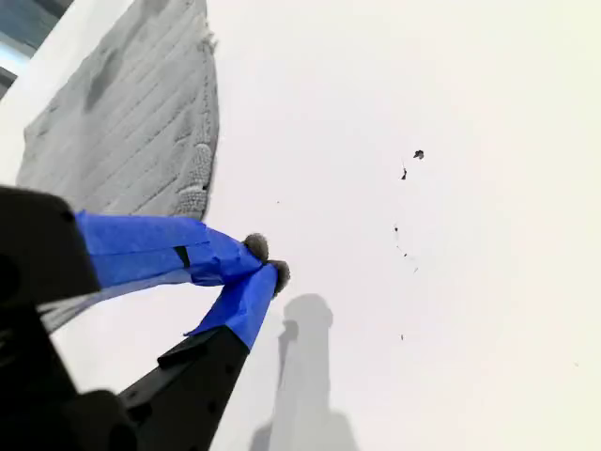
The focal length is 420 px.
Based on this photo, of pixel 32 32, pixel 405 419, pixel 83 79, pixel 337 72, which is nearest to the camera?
pixel 405 419

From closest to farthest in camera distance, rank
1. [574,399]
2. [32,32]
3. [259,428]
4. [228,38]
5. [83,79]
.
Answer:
[574,399], [259,428], [228,38], [83,79], [32,32]

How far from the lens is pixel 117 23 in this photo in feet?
1.50

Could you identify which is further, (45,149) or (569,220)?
(45,149)

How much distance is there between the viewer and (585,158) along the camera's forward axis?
0.382 ft

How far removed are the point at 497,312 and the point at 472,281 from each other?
1.1 centimetres

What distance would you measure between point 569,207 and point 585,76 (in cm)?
4.1

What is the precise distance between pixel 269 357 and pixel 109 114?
11.92 inches

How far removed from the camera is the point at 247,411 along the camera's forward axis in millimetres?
161

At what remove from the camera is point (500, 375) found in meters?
0.11

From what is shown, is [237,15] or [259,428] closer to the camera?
[259,428]

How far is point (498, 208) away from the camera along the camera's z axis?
0.417ft

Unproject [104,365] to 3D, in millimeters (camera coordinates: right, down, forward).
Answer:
(-110, 78, 236)

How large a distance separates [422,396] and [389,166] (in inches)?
3.13

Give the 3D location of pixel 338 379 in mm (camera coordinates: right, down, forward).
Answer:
(11, 51, 141)

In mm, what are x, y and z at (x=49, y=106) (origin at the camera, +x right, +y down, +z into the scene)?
(-319, -148, 534)

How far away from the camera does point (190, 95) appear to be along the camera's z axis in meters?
0.28

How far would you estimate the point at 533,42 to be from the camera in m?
0.14

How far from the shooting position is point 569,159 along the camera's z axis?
0.390 ft

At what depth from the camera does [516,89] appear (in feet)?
0.45

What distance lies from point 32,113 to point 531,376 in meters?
0.68

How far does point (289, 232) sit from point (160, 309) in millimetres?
90

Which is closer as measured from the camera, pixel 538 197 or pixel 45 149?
pixel 538 197
